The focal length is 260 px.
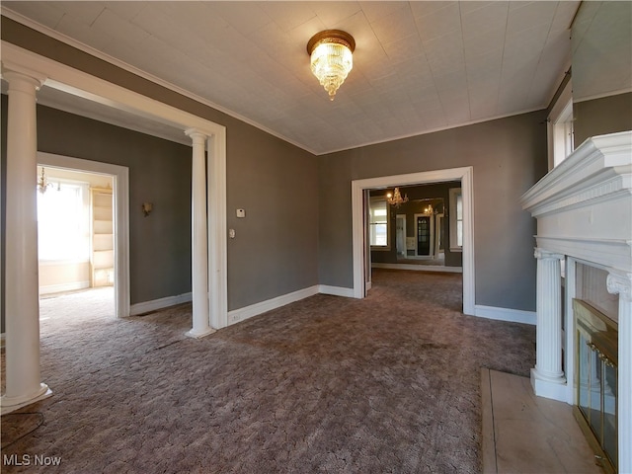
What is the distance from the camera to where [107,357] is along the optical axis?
2.52 metres

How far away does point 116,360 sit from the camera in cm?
246

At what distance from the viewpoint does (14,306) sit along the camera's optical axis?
182 cm

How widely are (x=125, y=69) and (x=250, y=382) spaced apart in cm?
303

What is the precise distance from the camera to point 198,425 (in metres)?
1.62

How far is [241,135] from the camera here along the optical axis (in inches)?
141

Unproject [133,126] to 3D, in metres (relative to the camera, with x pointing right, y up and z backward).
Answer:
(-2.75, 1.66, -3.90)

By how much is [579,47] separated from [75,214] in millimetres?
8528

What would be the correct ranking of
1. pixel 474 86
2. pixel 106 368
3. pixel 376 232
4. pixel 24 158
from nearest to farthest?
pixel 24 158
pixel 106 368
pixel 474 86
pixel 376 232

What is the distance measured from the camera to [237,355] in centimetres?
255

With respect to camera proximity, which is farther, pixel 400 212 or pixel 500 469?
pixel 400 212

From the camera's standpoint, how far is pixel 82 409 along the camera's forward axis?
69.9 inches

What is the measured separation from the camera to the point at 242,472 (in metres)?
1.29

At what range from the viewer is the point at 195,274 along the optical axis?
3094mm

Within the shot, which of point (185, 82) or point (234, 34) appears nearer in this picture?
point (234, 34)

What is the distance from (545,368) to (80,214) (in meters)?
8.35

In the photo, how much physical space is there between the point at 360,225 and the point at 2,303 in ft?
15.5

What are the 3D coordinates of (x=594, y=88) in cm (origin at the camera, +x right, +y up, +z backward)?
(172, 92, -159)

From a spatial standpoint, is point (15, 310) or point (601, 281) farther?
point (15, 310)

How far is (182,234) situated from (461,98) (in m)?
4.66

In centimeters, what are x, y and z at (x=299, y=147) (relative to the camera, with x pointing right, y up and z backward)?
(-30, 162, -469)

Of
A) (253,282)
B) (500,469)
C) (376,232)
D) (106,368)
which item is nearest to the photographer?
(500,469)

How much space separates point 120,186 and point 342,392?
4.07 meters
